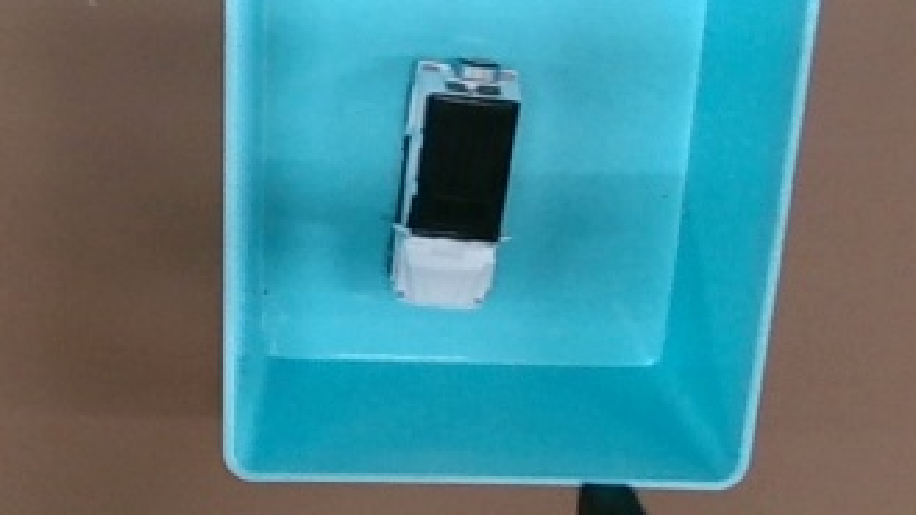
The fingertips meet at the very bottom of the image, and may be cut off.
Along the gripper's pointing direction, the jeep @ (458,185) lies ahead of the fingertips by 345 mm.
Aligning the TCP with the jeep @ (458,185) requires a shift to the right.
